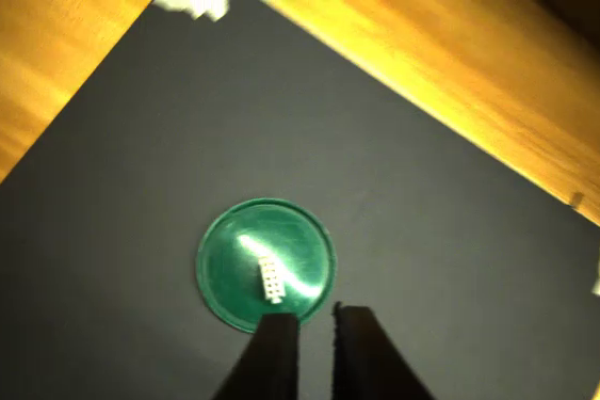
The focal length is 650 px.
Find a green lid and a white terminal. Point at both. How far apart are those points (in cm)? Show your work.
Green lid: pixel (294, 236), depth ≈ 37.1 cm
White terminal: pixel (269, 280), depth ≈ 36.3 cm
Gap in the image plane ≈ 2.9 cm
Depth gap = 37.1 − 36.3 = 0.8 cm
Total distance = √(gap in the image plane² + depth gap²) = √(2.9² + 0.8²) = 3.0 cm
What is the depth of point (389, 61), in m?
0.40
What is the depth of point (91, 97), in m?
0.35
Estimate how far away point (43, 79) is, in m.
0.36
